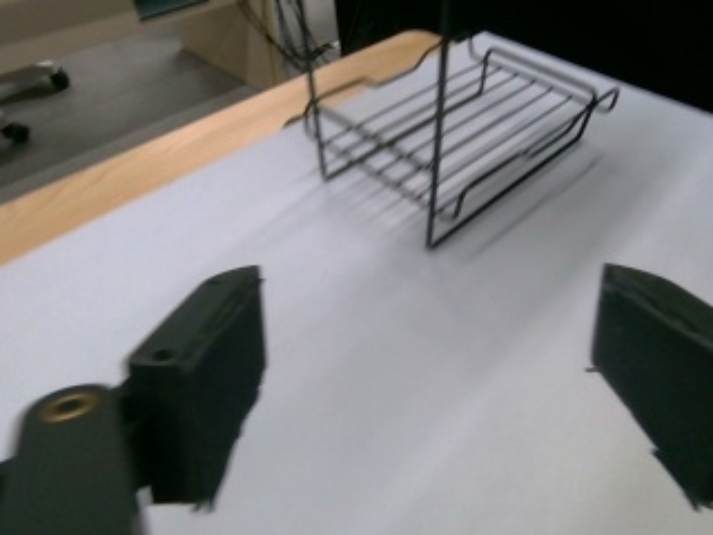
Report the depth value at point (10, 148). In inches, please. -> 59.9in
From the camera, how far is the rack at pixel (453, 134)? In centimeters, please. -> 41.2cm
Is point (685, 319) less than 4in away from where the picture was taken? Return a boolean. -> true
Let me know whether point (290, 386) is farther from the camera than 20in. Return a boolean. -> false
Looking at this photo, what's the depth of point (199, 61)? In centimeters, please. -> 191.4cm
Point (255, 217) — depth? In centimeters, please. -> 34.5cm
